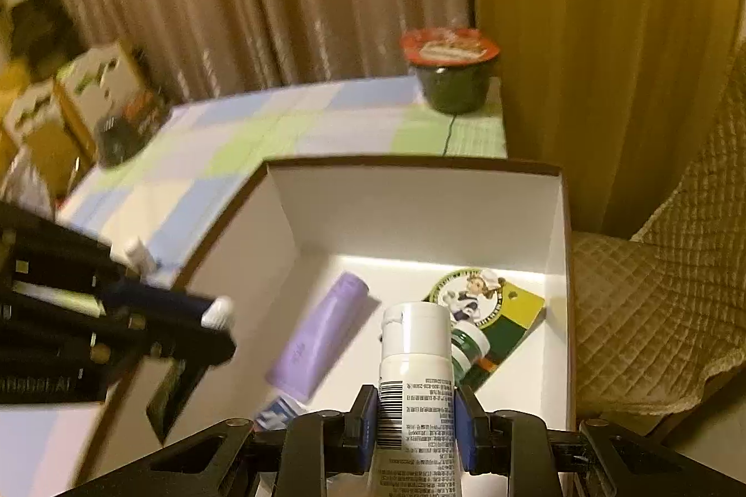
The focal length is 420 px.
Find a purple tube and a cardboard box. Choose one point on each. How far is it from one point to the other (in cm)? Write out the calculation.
Purple tube: pixel (307, 356), depth ≈ 31.9 cm
Cardboard box: pixel (400, 223), depth ≈ 35.3 cm
Difference in the image plane ≈ 13.1 cm
Depth difference = 35.3 − 31.9 = 3.4 cm
Distance = √(difference in the image plane² + depth difference²) = √(13.1² + 3.4²) = 13.5 cm
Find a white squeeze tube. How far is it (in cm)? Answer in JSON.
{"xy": [416, 461], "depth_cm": 12.7}
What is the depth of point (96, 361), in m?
0.10
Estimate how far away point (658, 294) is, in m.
0.72
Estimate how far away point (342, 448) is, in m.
0.10
